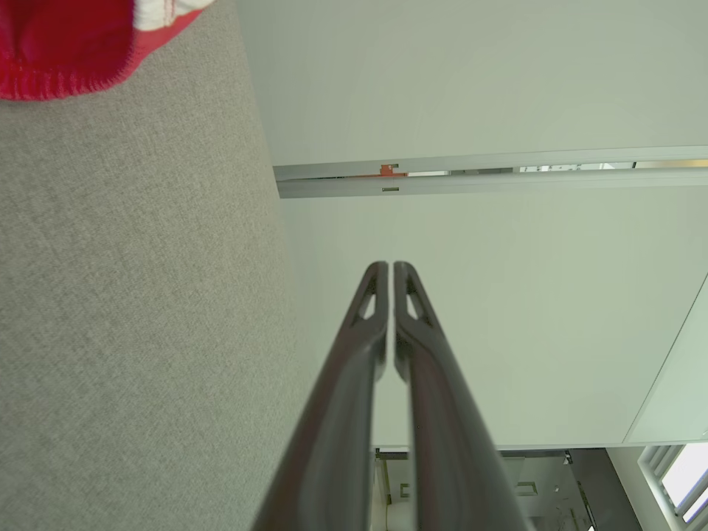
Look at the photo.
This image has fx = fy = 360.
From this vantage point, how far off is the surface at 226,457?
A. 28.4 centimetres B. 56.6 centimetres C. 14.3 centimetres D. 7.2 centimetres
A
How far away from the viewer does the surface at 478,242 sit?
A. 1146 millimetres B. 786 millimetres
B
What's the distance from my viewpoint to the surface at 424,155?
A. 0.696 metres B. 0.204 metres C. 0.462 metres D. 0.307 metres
A
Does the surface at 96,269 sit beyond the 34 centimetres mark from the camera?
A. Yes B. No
B
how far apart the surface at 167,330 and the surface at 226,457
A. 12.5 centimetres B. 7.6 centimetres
A
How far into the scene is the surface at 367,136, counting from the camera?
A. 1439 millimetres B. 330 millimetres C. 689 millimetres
C
